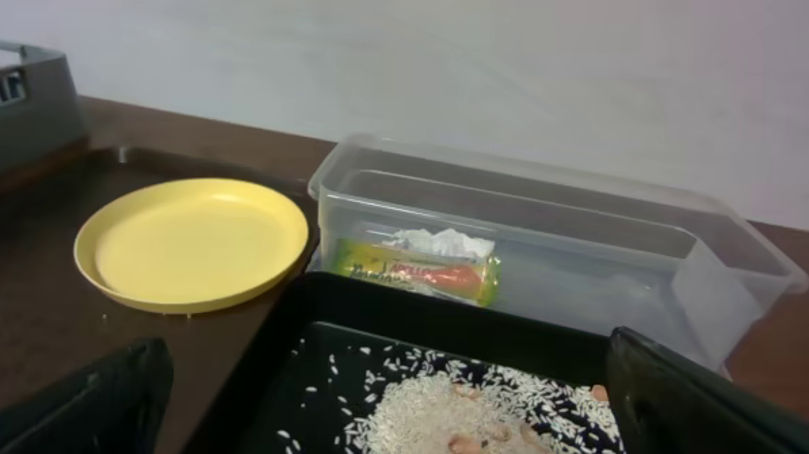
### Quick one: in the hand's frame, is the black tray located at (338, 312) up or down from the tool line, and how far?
Down 131 millimeters

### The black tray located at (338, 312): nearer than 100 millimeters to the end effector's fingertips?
No

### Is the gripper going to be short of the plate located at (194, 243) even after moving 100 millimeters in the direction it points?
Yes

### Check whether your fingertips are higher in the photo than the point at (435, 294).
No

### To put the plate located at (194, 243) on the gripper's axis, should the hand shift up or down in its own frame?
Down

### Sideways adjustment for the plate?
Left 165 millimeters

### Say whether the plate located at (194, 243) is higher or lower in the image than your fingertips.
Higher

